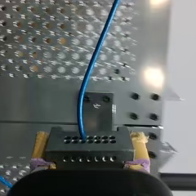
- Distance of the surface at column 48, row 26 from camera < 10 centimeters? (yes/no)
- No
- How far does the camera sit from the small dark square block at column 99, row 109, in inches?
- 14.1 inches
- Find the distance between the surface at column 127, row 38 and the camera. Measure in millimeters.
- 353 millimeters
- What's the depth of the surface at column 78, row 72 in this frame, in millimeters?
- 355 millimeters
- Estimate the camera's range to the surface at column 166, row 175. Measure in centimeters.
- 42.7 centimeters
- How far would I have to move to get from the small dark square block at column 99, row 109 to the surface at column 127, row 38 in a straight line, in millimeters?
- 109 millimeters
